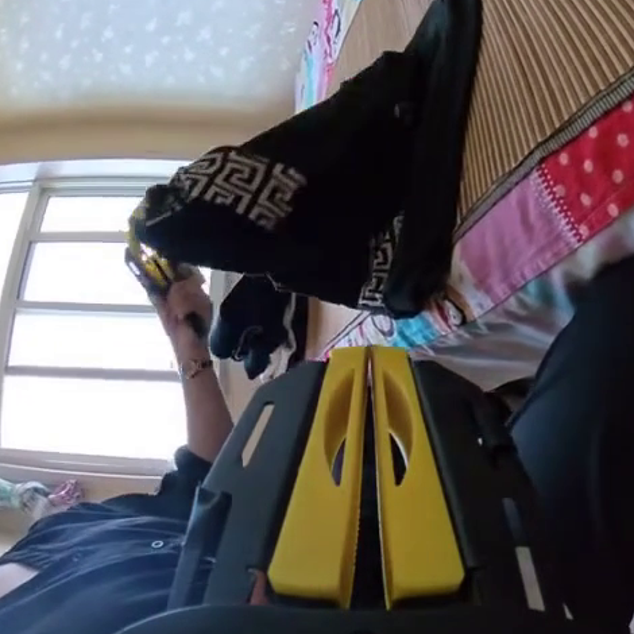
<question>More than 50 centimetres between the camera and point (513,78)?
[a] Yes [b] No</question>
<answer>b</answer>
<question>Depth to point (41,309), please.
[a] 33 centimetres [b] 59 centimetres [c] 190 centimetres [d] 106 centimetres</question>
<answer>c</answer>
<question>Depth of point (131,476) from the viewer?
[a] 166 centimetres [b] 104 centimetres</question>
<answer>a</answer>
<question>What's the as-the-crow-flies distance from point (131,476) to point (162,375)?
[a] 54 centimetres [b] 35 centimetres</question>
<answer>a</answer>
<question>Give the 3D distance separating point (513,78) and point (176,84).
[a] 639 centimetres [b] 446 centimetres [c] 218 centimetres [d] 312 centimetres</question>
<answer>c</answer>
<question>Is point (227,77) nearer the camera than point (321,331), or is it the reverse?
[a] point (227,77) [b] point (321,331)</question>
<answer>b</answer>
